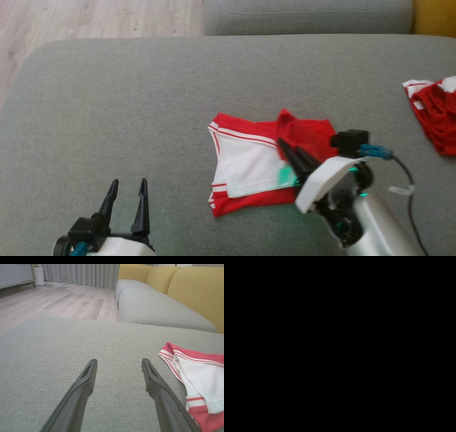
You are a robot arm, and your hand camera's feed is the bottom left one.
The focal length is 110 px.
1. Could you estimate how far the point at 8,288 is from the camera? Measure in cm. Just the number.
220
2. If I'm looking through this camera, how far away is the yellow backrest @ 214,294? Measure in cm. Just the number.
74
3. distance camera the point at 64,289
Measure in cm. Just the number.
268
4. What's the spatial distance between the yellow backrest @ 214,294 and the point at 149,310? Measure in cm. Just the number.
52
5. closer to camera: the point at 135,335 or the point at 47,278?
point at 135,335
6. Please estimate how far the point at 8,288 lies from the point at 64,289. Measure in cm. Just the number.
102
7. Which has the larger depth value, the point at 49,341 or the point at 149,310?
point at 149,310
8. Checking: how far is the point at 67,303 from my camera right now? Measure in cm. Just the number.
181
